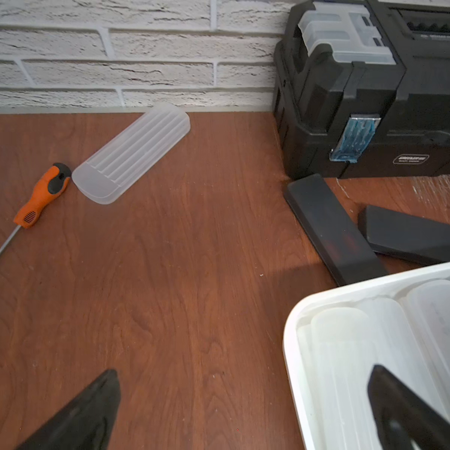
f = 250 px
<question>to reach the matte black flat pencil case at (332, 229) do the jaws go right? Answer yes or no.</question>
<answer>Yes.</answer>
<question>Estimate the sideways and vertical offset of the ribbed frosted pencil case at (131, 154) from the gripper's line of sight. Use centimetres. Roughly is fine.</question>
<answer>Left 19 cm, then up 1 cm.</answer>
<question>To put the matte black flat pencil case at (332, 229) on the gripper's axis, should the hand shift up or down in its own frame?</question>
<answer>Down.</answer>
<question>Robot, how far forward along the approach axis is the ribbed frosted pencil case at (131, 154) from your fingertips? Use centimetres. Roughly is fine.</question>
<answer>37 cm.</answer>
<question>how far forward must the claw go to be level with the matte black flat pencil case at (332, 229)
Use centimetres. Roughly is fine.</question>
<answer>29 cm.</answer>
